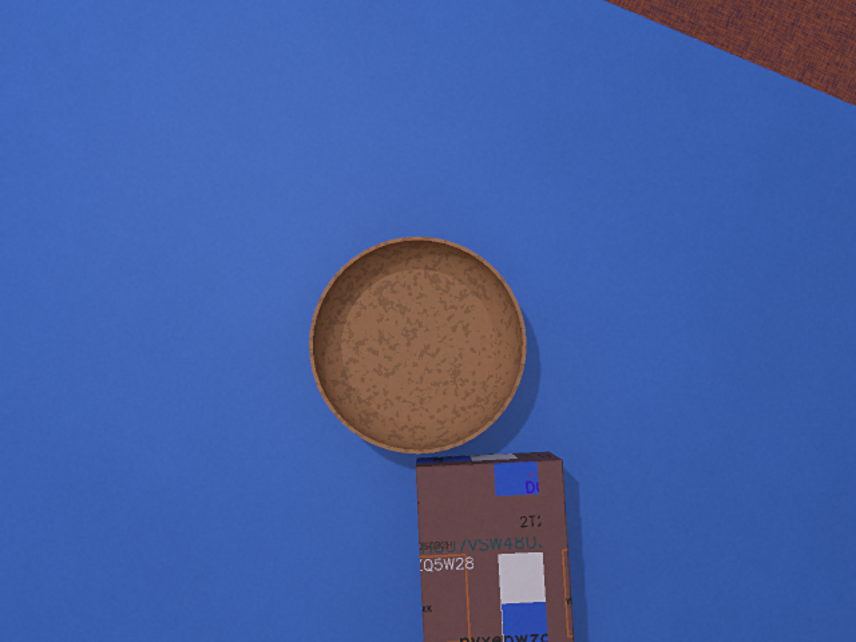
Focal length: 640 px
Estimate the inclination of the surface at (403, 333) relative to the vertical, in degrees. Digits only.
90

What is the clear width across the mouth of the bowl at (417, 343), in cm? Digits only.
9.4

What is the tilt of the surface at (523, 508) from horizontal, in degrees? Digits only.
0

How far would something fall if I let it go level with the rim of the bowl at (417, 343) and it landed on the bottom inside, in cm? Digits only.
2.0

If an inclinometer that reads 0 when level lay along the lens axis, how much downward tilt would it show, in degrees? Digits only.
85

